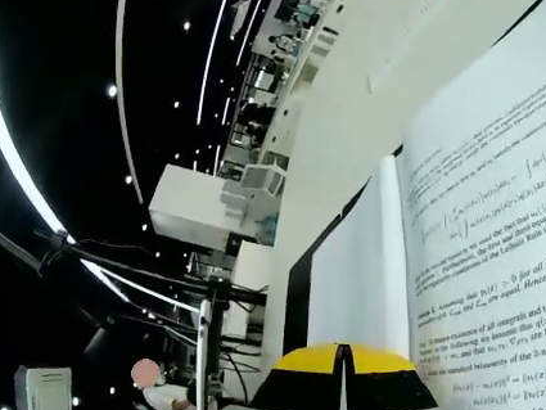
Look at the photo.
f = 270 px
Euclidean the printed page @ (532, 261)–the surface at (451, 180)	5.9 centimeters
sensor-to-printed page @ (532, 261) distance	5.5 centimeters
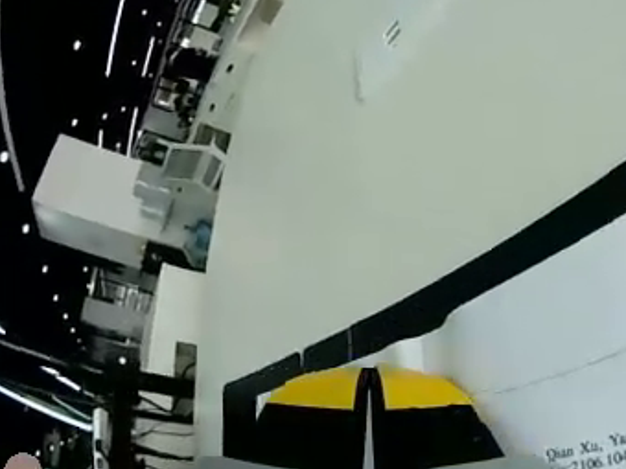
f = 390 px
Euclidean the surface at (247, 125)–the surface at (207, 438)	45.7 centimeters
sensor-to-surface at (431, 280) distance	13.1 centimeters
